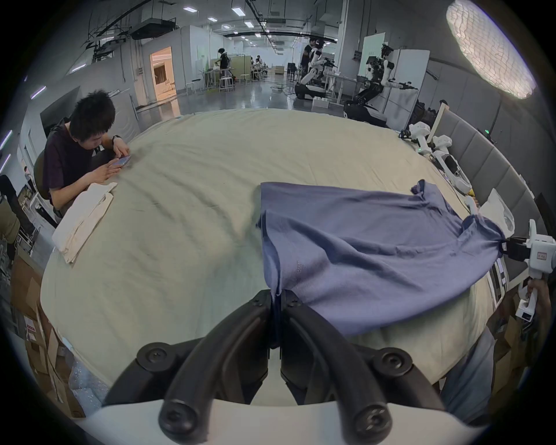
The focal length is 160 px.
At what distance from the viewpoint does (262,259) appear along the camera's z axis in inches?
9.81

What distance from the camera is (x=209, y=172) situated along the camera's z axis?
1.232 feet

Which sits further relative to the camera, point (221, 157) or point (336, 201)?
point (221, 157)

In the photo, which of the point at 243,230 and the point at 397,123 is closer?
the point at 243,230

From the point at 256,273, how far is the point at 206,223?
0.132m

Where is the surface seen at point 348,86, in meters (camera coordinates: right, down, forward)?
(1.792, -3.471, 2.971)

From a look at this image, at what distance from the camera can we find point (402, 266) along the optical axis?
227 mm

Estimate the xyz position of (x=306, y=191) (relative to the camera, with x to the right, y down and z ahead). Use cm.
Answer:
(5.8, -6.4, 33.0)

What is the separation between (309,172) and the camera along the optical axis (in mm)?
394

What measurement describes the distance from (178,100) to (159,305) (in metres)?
5.881

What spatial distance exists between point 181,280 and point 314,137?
1.927 ft

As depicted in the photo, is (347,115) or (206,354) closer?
(206,354)

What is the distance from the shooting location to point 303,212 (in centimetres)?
29.1

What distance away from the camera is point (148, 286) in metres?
0.200

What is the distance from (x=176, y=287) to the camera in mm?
208

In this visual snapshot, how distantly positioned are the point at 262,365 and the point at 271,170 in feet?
1.251

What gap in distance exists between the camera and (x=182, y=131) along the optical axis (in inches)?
22.07

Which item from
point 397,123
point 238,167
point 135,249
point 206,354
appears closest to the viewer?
point 206,354

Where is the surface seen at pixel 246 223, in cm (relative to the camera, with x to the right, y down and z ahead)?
(-5.7, 0.0, 28.8)

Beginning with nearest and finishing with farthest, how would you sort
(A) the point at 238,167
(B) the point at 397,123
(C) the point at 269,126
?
(A) the point at 238,167 < (C) the point at 269,126 < (B) the point at 397,123

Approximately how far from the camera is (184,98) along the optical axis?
3.504 metres

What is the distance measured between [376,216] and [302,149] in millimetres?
301

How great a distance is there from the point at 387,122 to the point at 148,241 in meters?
3.755
